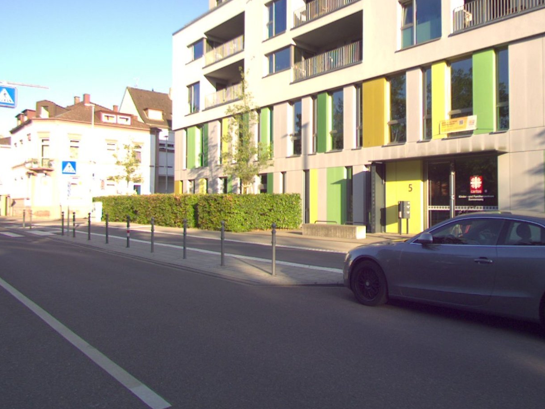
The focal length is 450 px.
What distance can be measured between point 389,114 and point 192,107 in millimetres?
17717

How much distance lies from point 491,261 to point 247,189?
60.7ft

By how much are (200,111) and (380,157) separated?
1614cm

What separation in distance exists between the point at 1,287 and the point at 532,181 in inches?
573

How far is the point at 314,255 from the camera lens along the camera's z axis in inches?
502

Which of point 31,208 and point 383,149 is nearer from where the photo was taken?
point 383,149

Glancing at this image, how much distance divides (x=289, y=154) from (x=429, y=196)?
900cm

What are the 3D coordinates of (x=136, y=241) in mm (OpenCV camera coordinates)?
(-5659, 1490, 19723)

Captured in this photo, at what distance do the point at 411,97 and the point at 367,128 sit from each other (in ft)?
8.41

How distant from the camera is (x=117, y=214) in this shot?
31.9 meters

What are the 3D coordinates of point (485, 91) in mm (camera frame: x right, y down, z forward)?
(7620, -3935, 15252)

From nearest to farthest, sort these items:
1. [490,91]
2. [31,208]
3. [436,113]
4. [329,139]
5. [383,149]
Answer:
[490,91]
[436,113]
[383,149]
[329,139]
[31,208]

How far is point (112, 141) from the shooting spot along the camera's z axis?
1946 inches

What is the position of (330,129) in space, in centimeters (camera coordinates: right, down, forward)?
(285, -359, 2187)

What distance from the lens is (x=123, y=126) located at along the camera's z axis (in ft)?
167

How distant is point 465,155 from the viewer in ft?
52.0

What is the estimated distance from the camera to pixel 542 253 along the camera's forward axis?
4.47m

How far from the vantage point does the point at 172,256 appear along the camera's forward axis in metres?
14.0

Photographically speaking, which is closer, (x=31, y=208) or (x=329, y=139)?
(x=329, y=139)

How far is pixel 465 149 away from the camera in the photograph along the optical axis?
15.8 meters

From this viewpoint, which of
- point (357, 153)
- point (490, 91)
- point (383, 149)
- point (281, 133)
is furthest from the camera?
point (281, 133)

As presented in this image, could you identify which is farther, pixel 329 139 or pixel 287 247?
pixel 329 139

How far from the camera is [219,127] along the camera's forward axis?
1181 inches
